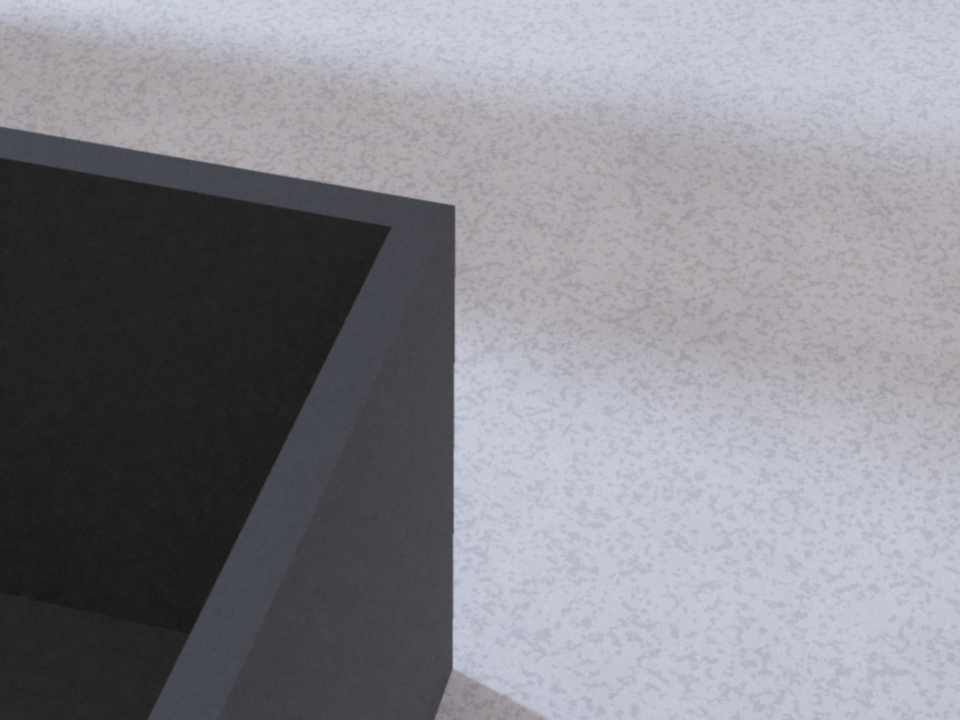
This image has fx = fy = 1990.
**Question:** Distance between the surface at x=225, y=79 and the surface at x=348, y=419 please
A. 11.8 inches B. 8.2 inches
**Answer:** A

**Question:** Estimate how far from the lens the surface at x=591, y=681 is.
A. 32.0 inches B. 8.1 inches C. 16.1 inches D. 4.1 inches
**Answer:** C

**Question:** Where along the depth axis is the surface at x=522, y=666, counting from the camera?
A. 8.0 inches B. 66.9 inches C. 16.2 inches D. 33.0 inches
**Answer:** C

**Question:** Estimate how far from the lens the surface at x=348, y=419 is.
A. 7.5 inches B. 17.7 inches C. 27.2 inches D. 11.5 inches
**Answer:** D

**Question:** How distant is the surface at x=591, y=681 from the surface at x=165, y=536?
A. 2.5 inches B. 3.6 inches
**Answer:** B

